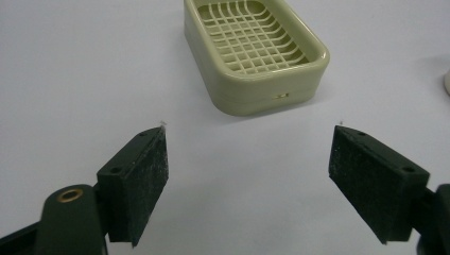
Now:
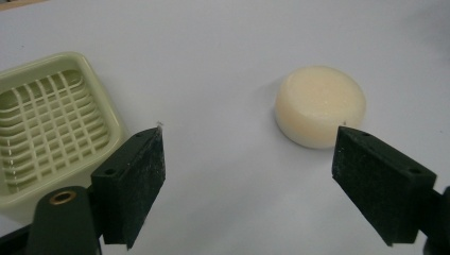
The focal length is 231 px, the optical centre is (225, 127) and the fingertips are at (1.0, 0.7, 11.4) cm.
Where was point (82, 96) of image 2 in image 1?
[264, 24]
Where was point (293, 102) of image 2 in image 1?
out of view
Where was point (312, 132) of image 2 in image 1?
out of view
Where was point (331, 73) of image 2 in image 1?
out of view
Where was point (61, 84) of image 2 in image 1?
[244, 11]
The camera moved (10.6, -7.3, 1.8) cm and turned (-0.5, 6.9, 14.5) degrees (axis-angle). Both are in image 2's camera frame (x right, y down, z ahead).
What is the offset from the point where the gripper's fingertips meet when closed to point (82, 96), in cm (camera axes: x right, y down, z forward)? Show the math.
Same point in image 1: (264, 24)
Lens distortion: small
Without the rotation = (264, 24) rotated by (0.5, -6.9, -14.5) degrees = (209, 19)
Disparity in x = 209 - 82 = 127 px
Pixels from centre = 209 - 225 = -16 px
Depth = (focal length * move right - pixels from centre * move ahead) / disparity = (231 * 10.6 - (-16) * 1.8) / 127 = (2448.6 - (-28.8)) / 127 = 2477.4 / 127 = 19.5 cm
Right of the camera ~ -12.2 cm
Down from the camera ~ -2.7 cm
Offset = (right, down, depth) - fingertips = (-12.2, -2.7, 19.5) - (1.0, 0.7, 11.4) = (-13.2, -3.4, 8.1) cm
Is that point where the fingertips would close? no
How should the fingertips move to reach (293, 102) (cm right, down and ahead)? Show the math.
Same point in image 1: out of view, so can't triangulate
Estimated depth ~ 17.0 cm
Right of the camera = (x - centre x) * depth / focal length = (293 - 225) * 17.0 / 231 = 5.0 cm
Down from the camera = (y - centre y) * depth / focal length = (102 - 127) * 17.0 / 231 = -1.8 cm
Offset = (right, down, depth) - fingertips = (5.0, -1.8, 17.0) - (1.0, 0.7, 11.4) = (4.0, -2.5, 5.6) cm
Is that point where the fingertips would close? no
